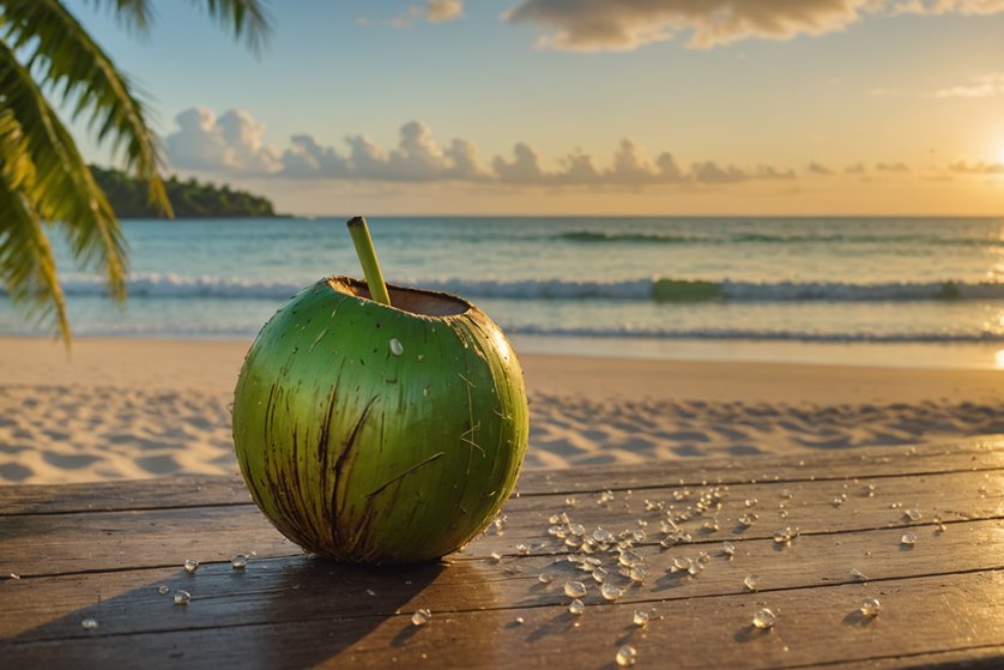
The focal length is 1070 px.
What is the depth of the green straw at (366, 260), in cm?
56.7
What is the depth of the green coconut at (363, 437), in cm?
53.8
